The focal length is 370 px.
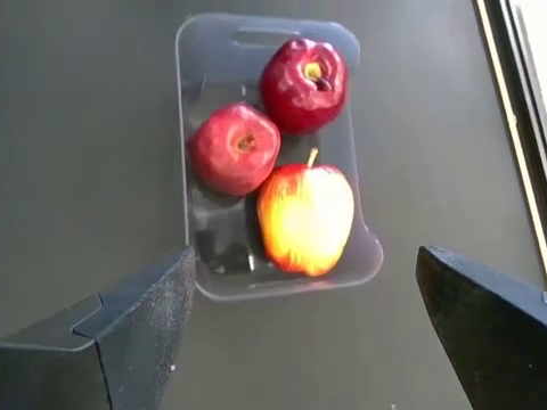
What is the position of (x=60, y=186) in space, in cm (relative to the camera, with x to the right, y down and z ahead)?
(-17.1, -1.5, 30.2)

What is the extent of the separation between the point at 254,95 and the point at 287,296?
0.185 meters

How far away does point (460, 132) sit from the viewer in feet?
1.299

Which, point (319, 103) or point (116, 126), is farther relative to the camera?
point (116, 126)

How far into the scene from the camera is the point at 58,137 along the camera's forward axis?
304 mm

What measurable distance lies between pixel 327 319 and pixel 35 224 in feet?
0.853

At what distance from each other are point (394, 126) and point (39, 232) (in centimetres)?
33.7

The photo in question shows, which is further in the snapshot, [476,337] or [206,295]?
[206,295]

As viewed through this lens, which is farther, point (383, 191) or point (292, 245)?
point (383, 191)

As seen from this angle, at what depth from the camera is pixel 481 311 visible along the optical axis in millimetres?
78

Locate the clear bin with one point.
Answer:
(282, 160)

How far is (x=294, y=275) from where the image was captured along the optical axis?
0.336m

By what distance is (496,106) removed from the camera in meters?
0.410

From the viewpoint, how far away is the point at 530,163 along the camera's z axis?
410 mm

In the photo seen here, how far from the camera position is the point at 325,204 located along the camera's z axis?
0.269 m

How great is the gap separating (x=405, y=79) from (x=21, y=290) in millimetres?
401

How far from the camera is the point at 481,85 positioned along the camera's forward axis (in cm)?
40.8

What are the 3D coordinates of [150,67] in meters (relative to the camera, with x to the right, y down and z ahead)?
(-0.107, -0.120, 0.327)
